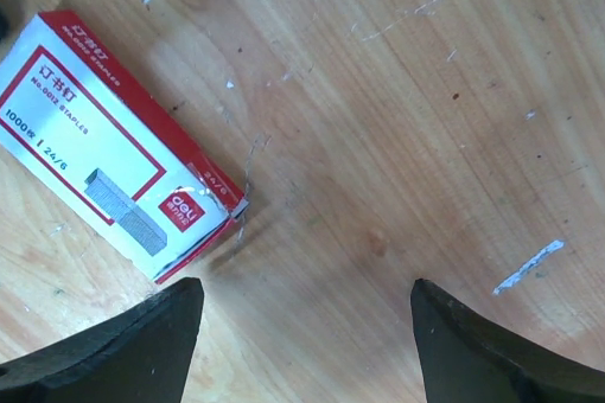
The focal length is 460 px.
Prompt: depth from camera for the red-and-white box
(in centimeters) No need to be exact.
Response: 12

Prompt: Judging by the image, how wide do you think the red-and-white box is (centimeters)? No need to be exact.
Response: 4

